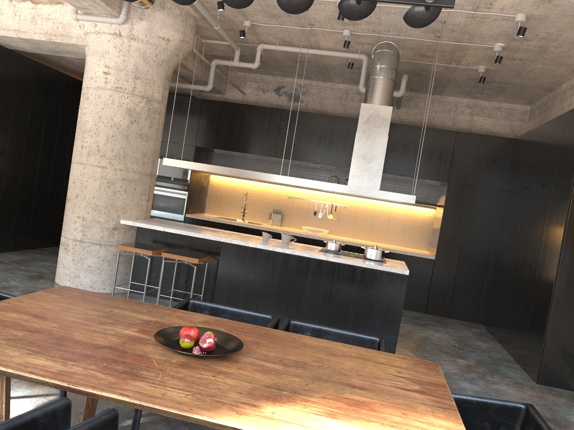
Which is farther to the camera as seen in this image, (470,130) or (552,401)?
(470,130)

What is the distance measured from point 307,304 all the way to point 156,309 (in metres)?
2.92

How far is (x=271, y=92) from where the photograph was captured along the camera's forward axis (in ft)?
31.5

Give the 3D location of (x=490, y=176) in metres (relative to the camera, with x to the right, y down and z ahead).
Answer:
(3.26, -0.62, 7.94)

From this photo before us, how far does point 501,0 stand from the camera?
4904 millimetres

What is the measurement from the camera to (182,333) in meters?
2.44

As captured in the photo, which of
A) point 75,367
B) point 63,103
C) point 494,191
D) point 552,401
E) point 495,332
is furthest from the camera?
point 63,103

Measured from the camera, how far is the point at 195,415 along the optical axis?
1748 millimetres

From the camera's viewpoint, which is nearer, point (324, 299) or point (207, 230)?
point (324, 299)

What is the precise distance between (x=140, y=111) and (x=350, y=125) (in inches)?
141

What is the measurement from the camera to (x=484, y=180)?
796 centimetres

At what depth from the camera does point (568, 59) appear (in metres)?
6.20

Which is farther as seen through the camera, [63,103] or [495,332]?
[63,103]

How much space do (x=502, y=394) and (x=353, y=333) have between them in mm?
2381

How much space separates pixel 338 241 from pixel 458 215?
1996 millimetres

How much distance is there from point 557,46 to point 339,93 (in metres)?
4.16

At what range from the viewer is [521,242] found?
262 inches

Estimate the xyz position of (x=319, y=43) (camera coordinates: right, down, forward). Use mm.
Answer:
(463, -2468, 7141)

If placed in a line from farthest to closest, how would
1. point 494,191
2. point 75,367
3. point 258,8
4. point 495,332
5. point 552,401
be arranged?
point 494,191 > point 495,332 > point 258,8 > point 552,401 > point 75,367

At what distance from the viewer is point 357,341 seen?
3301mm

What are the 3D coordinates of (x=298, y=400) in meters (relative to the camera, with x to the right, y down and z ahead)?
(0.05, 0.75, 2.01)

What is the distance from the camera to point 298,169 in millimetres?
9520

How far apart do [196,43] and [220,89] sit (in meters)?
1.79
